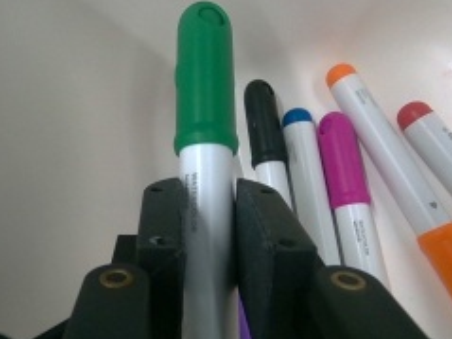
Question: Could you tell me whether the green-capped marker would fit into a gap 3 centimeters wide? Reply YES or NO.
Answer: YES

